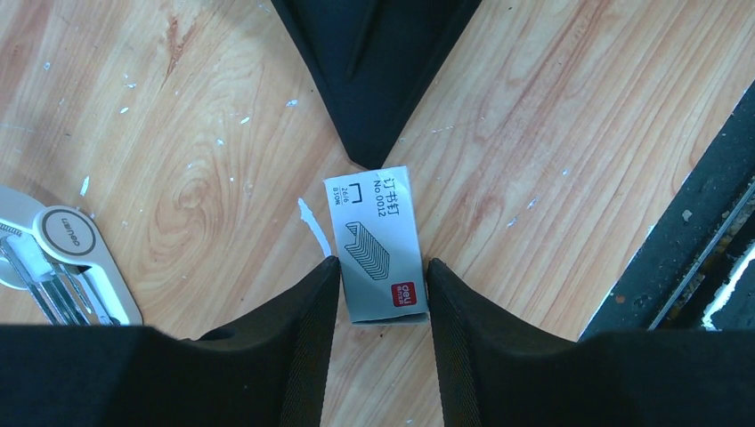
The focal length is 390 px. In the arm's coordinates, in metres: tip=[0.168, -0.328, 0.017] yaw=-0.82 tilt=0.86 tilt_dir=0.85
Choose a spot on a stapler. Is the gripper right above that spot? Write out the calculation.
Stapler: at (56, 258)
Spot straight below the gripper: (382, 265)
Offset right in the image ≈ -0.123 m
Offset up in the image ≈ 0.000 m
Image right, in the arm's axes = (cos(yaw), sin(yaw)) = (cos(-0.82), sin(-0.82)) = (0.682, -0.731)
Image up, in the arm's axes = (-sin(yaw), cos(yaw)) = (0.731, 0.682)
Move = offset right · image right + offset up · image up = -0.123 · (0.682, -0.731) + 0.000 · (0.731, 0.682) = (-0.084, 0.090) m
New position = tip + move = (0.168, -0.328) + (-0.084, 0.090) = (0.084, -0.238) m
Length of the move = √((-0.084)² + 0.090²) = 0.123 m
Lined up (within 0.02 m)? 0.123 ≥ 0.02, so no
